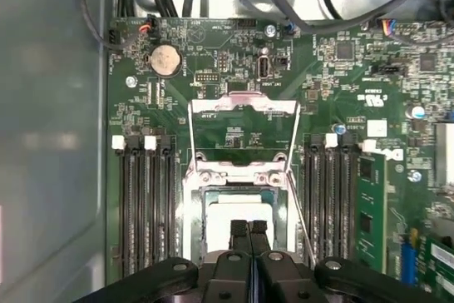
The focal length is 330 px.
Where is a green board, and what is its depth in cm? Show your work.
Pixel: (354, 78)
Edges: (108, 150), (434, 150)
Size in pixels = 434 - 108 = 326 px
Physical size ≈ 22.3 cm
Distance from the camera = focal length * physical size / size in pixels = 330 * 22.3 / 326 = 22.6 cm
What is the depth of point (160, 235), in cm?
22.1
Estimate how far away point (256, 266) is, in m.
0.112
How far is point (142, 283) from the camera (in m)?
0.095
